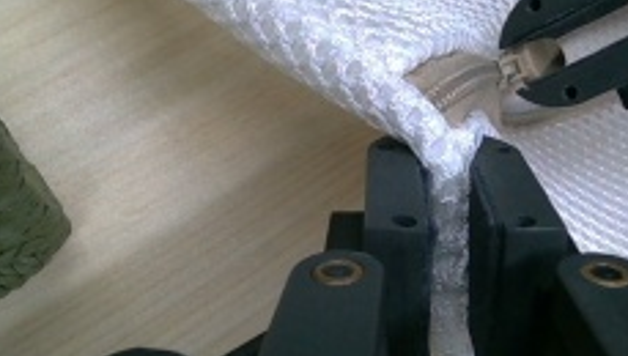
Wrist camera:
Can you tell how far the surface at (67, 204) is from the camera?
13.5 centimeters

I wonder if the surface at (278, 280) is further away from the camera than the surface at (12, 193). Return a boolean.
true

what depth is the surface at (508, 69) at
12.5 centimeters

